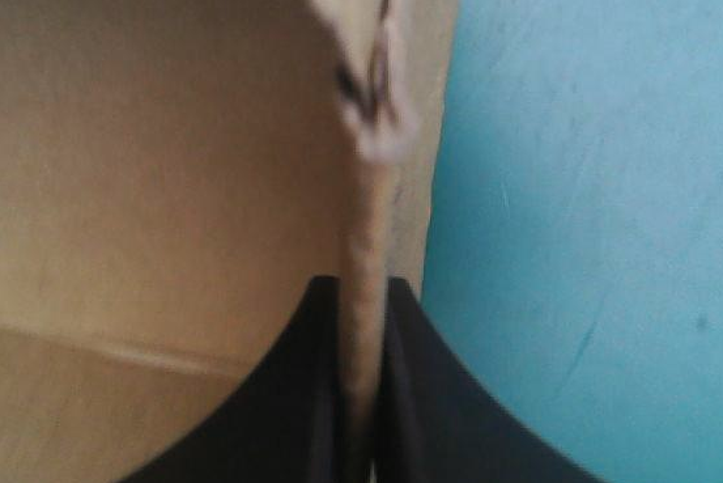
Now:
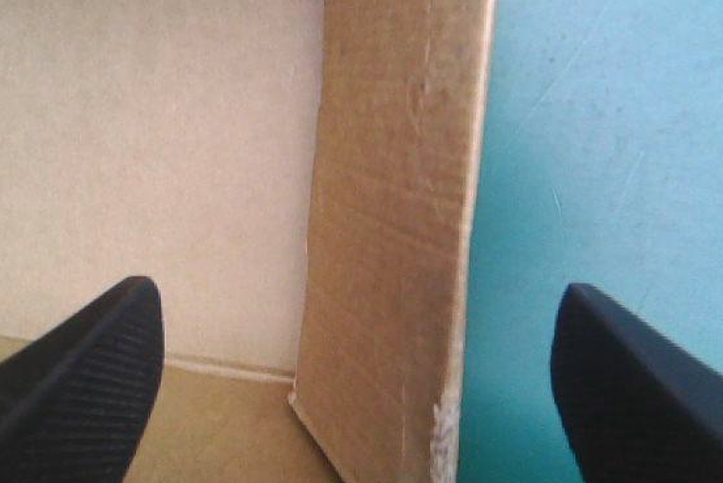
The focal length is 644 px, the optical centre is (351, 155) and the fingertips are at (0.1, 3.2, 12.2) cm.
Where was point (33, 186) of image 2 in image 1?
out of view
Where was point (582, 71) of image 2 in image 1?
[534, 40]
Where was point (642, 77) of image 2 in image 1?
[599, 48]
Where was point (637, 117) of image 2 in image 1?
[593, 95]
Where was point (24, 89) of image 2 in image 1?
out of view
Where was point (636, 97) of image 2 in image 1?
[592, 71]
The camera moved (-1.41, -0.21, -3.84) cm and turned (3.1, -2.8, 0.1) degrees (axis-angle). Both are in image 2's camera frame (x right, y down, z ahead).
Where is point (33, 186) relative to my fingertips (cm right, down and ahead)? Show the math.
Same point in image 1: out of view, so can't triangulate
Estimated depth ≈ 29.4 cm
Right of the camera = (x − centre x) × depth ÷ focal length = (33 − 351) × 29.4 ÷ 644 = -14.5 cm
Down from the camera = (y − centre y) × depth ÷ focal length = (186 − 155) × 29.4 ÷ 644 = 1.4 cm
From the fingertips = (right, down, depth) − fingertips = (-14.5, 1.4, 29.4) − (0.1, 3.2, 12.2) = (-14.6, -1.8, 17.2) cm
Between the fingers? no
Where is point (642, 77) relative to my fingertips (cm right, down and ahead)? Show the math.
Same point in image 1: (599, 48)
Lens distortion: small
Without the rotation = (599, 48) rotated by (-3.1, 2.8, -0.1) degrees = (634, 81)
Shift in x = 634 − 642 = -8 px, too small to triangulate
Estimated depth ≈ 24.5 cm
Right of the camera = (x − centre x) × depth ÷ focal length = (642 − 351) × 24.5 ÷ 644 = 11.1 cm
Down from the camera = (y − centre y) × depth ÷ focal length = (77 − 155) × 24.5 ÷ 644 = -3.0 cm
From the fingertips = (right, down, depth) − fingertips = (11.1, -3.0, 24.5) − (0.1, 3.2, 12.2) = (11.0, -6.2, 12.3) cm
Between the fingers? no
